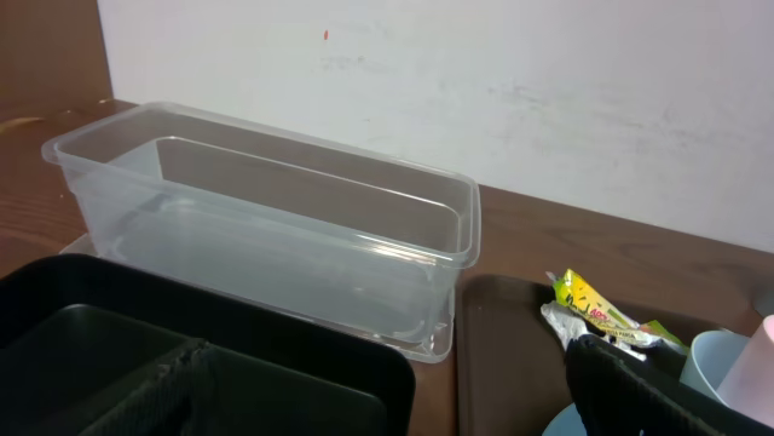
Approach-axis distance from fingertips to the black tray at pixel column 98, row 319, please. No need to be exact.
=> 0.15m
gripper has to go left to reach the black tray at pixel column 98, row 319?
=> yes
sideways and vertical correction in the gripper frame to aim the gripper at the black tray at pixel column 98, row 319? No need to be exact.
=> left: 0.21m, down: 0.12m
